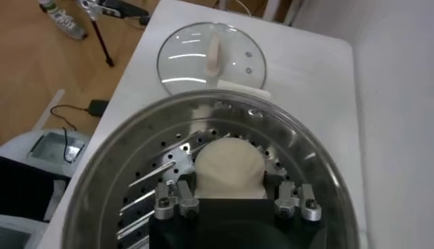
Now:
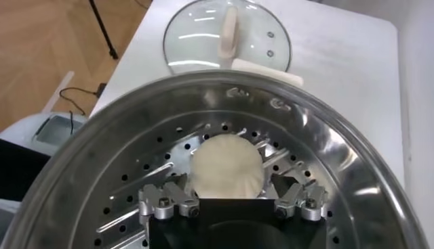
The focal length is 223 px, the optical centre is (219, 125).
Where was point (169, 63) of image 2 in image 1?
[163, 81]
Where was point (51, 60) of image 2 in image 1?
[40, 79]
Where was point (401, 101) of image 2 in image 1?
[358, 106]
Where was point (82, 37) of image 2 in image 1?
[71, 56]
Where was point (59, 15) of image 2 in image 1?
[47, 36]
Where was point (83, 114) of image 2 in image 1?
[75, 129]
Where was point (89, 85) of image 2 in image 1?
[80, 102]
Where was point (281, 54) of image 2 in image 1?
[257, 71]
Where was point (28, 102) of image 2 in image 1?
[18, 121]
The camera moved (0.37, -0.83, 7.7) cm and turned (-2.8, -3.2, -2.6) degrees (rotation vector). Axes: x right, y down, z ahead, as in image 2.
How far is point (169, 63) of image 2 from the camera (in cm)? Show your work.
Same point in image 1: (163, 81)
Lens distortion: small
Without the rotation = (163, 81) rotated by (2.8, 3.2, 2.6) degrees = (178, 68)
Disparity in x = 178 − 169 = 9 px, too small to triangulate
Depth by eye ≈ 46.5 cm
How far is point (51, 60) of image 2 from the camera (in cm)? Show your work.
Same point in image 1: (40, 79)
Lens distortion: small
Without the rotation = (40, 79) rotated by (2.8, 3.2, 2.6) degrees = (60, 62)
Disparity in x = 60 − 51 = 9 px, too small to triangulate
Depth by eye ≈ 135.8 cm
